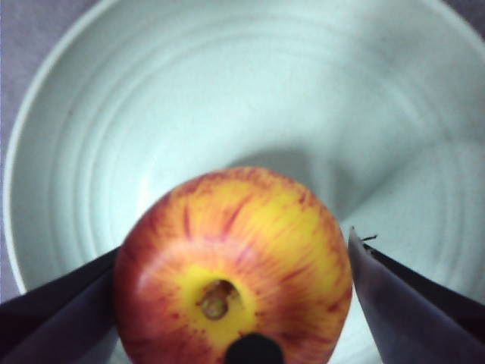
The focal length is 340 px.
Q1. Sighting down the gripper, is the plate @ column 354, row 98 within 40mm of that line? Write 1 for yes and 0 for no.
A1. 0

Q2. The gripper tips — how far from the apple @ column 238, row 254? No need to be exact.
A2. approx. 5cm

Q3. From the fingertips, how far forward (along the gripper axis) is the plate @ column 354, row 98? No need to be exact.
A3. approx. 3cm

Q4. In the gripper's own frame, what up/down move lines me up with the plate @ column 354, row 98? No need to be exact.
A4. up: 5cm

